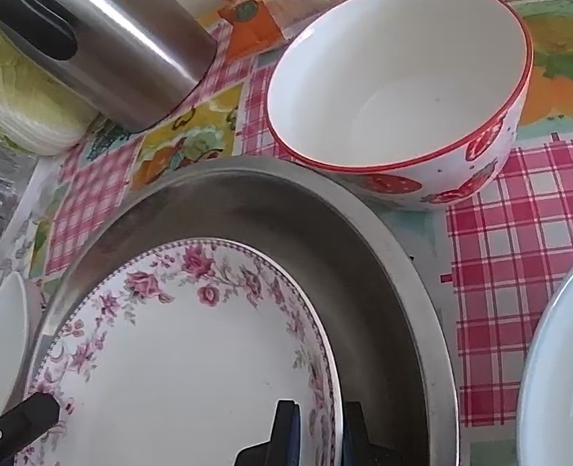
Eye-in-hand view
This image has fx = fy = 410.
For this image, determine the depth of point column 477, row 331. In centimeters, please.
14.8cm
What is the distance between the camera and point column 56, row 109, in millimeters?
385mm
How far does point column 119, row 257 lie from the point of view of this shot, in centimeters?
20.9cm
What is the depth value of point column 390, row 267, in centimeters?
11.7cm
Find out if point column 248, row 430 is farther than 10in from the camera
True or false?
False
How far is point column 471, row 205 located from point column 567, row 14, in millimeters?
154mm
